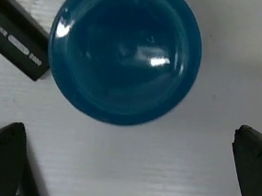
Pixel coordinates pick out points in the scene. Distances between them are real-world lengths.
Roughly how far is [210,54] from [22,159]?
12.6 cm

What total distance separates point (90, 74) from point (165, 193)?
4.75 inches

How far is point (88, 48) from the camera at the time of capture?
14.7 cm

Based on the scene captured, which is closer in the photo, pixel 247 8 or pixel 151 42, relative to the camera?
pixel 151 42

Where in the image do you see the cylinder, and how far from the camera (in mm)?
(125, 48), 147 mm

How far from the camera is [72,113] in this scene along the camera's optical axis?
227 millimetres

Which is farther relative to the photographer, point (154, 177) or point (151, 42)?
point (154, 177)

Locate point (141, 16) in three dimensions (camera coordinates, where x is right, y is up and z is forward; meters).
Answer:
(0.004, 0.033, 0.145)

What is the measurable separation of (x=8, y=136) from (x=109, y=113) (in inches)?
1.68

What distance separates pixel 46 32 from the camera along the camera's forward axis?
21.7cm

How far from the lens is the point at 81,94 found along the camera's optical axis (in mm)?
154

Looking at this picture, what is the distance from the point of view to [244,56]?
0.217 m

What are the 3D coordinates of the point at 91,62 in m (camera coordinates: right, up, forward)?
(-0.016, 0.015, 0.149)

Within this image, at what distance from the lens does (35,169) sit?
236 millimetres

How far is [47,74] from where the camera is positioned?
22.2 cm

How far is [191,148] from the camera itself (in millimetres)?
231
